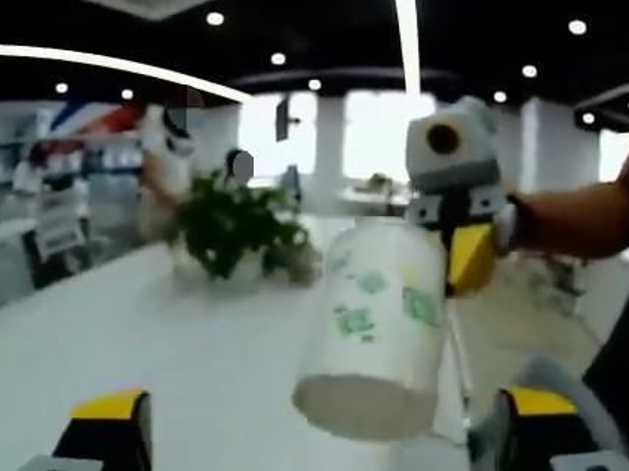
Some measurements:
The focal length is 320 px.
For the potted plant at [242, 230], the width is 9.7 in.
